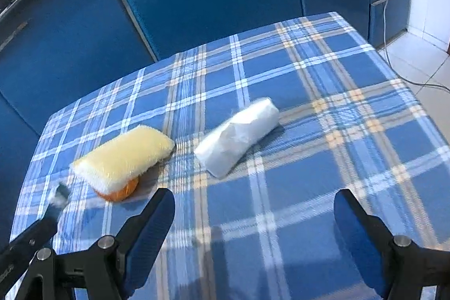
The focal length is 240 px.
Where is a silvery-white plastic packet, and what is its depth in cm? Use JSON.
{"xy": [222, 148], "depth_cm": 18.1}
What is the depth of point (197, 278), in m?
0.14
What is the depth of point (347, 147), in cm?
18.2
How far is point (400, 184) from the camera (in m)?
0.15
